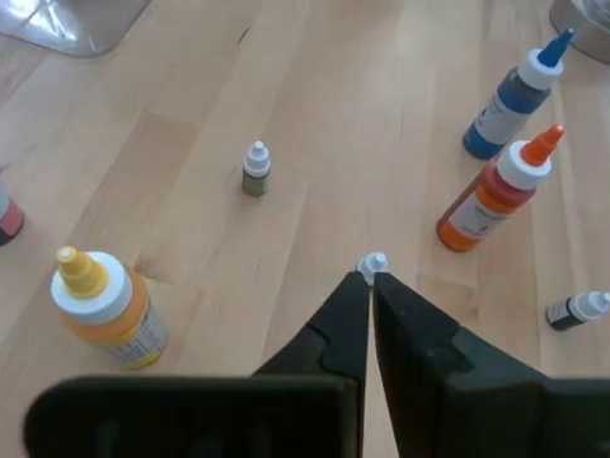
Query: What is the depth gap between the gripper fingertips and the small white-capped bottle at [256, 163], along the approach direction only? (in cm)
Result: 18.0
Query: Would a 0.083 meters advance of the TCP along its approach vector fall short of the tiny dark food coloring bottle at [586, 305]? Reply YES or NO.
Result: YES.
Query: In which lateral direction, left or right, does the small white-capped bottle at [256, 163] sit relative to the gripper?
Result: left
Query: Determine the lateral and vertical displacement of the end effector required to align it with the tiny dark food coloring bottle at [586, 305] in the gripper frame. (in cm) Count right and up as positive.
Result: [16.5, -8.9]
